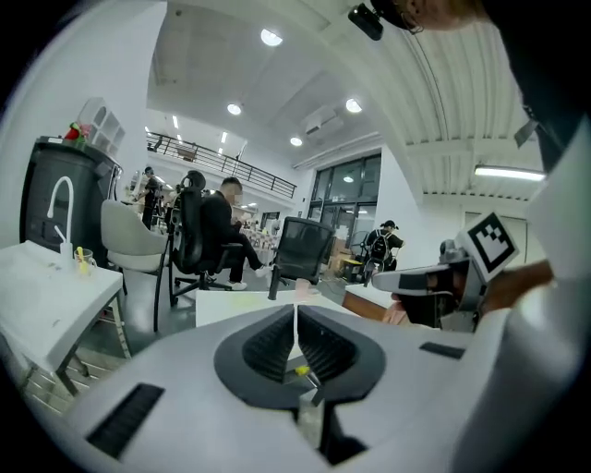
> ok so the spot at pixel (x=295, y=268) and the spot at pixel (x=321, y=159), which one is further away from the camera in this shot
The spot at pixel (x=321, y=159)
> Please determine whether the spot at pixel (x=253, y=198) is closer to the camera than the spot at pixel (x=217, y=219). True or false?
False
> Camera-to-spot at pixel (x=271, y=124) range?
Approximately 16.2 feet
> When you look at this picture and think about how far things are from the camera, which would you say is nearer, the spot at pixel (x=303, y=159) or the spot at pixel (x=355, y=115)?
The spot at pixel (x=355, y=115)
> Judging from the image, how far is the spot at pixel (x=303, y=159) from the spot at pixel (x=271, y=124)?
Approximately 8.0 feet
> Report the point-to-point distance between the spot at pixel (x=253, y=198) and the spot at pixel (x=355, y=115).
Approximately 17.9 feet
